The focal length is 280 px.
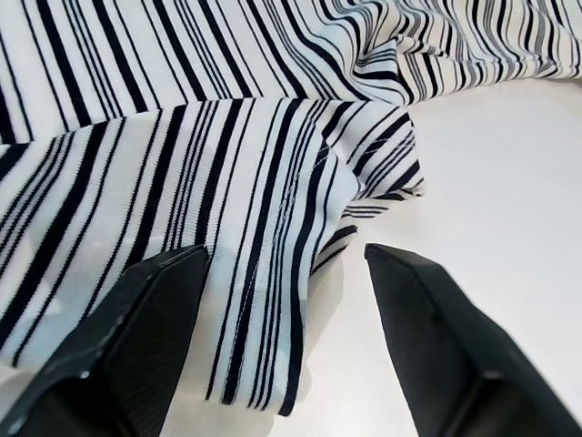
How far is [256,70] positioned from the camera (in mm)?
132

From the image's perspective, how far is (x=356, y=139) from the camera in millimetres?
126

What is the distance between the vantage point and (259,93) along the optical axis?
128mm

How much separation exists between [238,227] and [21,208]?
6.7 cm

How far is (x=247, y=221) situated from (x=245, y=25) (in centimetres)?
10.2

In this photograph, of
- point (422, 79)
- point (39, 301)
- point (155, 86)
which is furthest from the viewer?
point (422, 79)

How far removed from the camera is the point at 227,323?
9.7 cm

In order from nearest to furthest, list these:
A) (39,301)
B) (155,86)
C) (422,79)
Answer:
1. (39,301)
2. (155,86)
3. (422,79)

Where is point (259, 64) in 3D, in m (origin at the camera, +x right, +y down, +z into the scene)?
(-0.015, -0.082, 0.133)

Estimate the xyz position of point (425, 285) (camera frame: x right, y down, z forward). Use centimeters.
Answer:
(3.2, 1.2, 6.6)

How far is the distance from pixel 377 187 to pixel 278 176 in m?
0.05

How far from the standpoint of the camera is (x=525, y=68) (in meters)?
0.21

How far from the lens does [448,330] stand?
57mm

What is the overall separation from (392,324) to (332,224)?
43 millimetres

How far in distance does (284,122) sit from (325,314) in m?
0.08

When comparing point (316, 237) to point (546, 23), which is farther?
point (546, 23)

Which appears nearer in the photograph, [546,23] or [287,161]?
[287,161]

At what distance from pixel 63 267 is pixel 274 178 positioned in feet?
0.25

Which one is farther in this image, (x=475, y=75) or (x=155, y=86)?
(x=475, y=75)

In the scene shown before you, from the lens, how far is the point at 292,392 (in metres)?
0.09

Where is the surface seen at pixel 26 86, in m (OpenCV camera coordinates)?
(-0.096, -0.054, 0.098)

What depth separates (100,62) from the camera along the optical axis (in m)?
0.11

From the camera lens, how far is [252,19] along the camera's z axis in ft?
0.45
